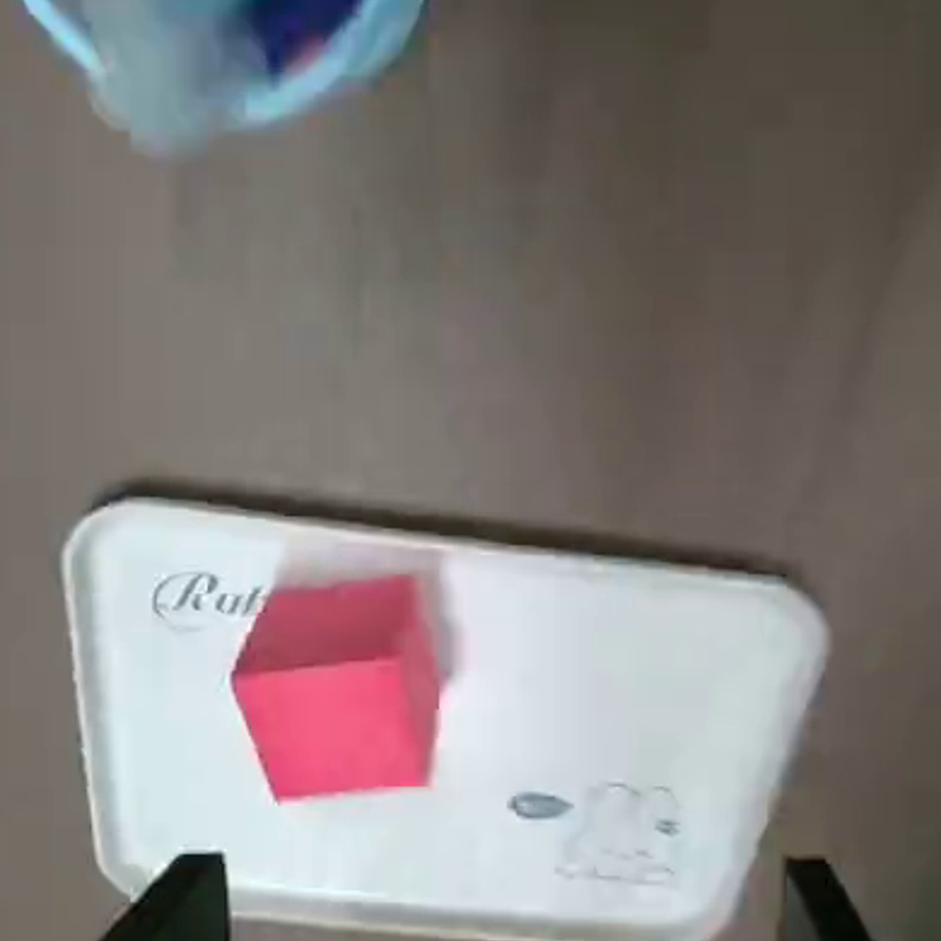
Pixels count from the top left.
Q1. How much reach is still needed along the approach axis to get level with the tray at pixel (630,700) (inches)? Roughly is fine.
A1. 10 inches

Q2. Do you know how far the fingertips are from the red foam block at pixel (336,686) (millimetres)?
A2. 204 millimetres

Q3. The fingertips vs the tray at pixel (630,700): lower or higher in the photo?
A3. lower

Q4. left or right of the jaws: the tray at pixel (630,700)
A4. right

